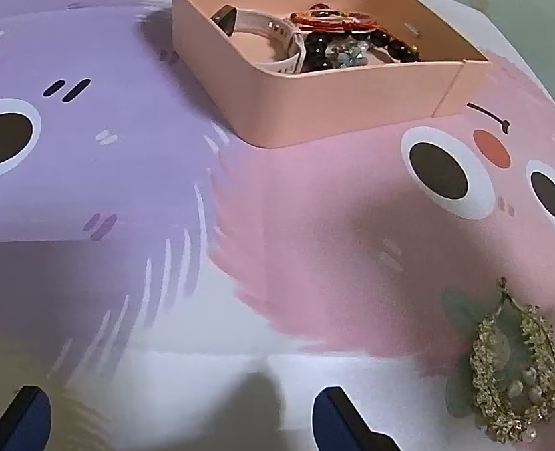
Prompt: Order point x=161, y=391 and point x=183, y=112 by distance to the camera: which is closest?
A. point x=161, y=391
B. point x=183, y=112
Response: A

Prompt: Order point x=350, y=193 and point x=67, y=275 by distance to the camera: which is closest?
A. point x=67, y=275
B. point x=350, y=193
Response: A

Prompt: Order point x=68, y=439 and point x=359, y=87 by distance to the camera: which is closest?
A. point x=359, y=87
B. point x=68, y=439
Response: B

Prompt: What distance is point x=496, y=411 from the camera at?
A. 0.08 m
B. 0.16 m
C. 0.29 m
D. 0.05 m
Response: B

Prompt: how far apart point x=359, y=87 and point x=350, y=193
A. 0.05 m
B. 0.10 m
Response: A

Prompt: Give me the direct distance from point x=68, y=439 to point x=183, y=112.
A. 0.11 m
B. 0.36 m
C. 0.24 m
D. 0.16 m
Response: D

